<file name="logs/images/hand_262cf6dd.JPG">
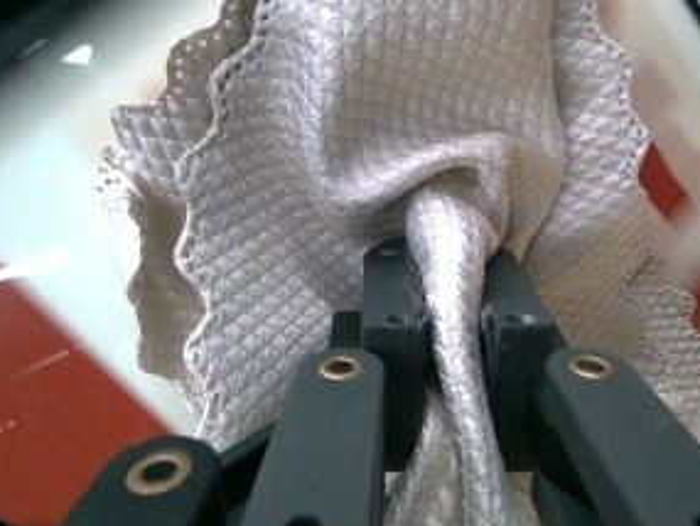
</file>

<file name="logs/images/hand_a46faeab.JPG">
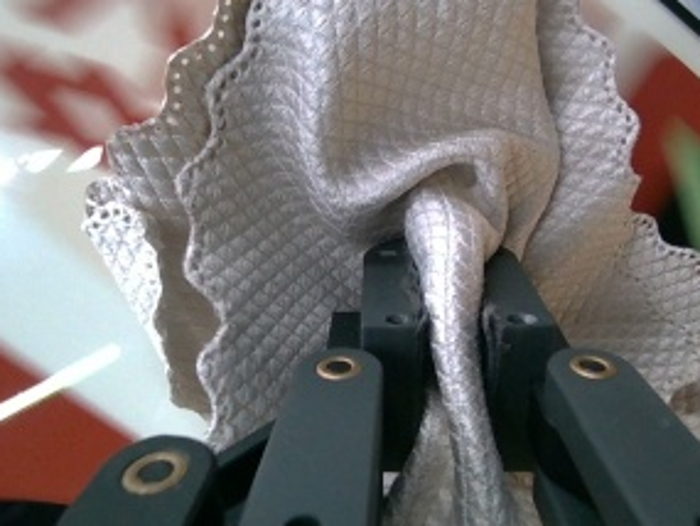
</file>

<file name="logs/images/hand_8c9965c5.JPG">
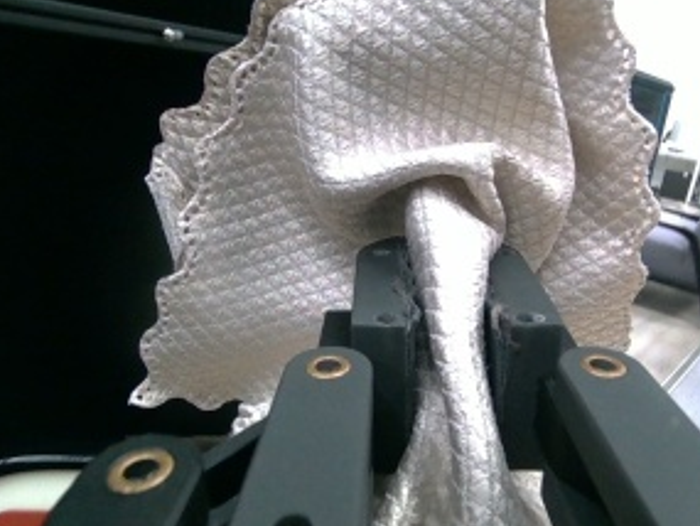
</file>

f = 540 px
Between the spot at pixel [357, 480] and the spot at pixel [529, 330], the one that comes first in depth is the spot at pixel [357, 480].
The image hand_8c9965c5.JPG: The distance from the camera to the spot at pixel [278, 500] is 5.2 cm.
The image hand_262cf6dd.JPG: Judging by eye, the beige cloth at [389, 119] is 8.9 cm from the camera.
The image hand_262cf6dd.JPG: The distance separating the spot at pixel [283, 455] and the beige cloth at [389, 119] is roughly 5.6 cm.
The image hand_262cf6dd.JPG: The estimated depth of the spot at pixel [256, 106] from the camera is 8.8 cm.
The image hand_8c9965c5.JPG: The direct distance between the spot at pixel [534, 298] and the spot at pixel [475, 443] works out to 2.4 cm.
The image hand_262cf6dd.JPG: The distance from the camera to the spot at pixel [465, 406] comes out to 7.6 cm.
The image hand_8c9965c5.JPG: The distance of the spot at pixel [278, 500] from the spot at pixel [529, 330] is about 4.1 cm.
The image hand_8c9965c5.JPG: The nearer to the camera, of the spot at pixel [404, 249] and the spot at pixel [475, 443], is the spot at pixel [475, 443].
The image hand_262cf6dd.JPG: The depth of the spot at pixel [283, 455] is 5.8 cm.
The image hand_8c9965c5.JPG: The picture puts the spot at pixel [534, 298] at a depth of 8.1 cm.
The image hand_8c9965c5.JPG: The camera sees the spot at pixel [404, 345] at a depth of 7.7 cm.
